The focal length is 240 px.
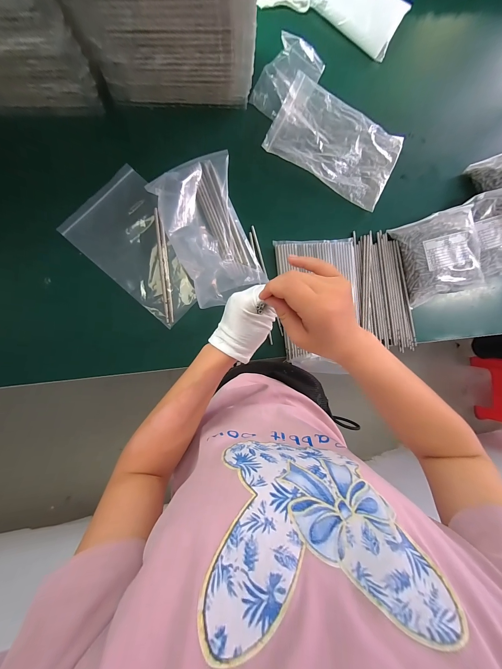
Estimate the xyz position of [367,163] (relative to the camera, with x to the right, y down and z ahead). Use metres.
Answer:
(0.272, -0.398, 0.567)

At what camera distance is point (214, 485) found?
207mm

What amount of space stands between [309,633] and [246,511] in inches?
2.69

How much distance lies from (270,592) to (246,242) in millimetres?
515

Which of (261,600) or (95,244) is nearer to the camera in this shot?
(261,600)

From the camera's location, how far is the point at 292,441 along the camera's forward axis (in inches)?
11.84

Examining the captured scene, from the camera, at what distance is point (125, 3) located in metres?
0.35

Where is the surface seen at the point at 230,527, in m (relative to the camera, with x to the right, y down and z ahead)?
(-0.015, 0.138, 0.174)

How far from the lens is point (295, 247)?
1.776 feet

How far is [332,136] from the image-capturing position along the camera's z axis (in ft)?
1.82

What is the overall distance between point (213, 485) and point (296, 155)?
2.074 feet

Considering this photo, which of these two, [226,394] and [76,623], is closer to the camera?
[76,623]

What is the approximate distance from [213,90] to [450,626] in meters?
0.77

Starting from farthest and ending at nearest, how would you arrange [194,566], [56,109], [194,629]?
[56,109] > [194,566] > [194,629]

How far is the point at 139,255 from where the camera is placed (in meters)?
0.51

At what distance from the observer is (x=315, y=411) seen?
411mm

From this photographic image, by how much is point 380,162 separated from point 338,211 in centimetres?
15.8

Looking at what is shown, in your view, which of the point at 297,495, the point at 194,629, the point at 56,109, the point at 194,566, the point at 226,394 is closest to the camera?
the point at 194,629

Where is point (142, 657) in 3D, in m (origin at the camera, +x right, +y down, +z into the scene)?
(-0.056, 0.166, 0.125)

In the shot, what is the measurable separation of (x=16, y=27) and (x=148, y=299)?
41.6 centimetres

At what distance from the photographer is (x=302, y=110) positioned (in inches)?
21.34

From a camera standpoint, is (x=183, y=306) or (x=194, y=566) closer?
(x=194, y=566)

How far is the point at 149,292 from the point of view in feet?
1.68
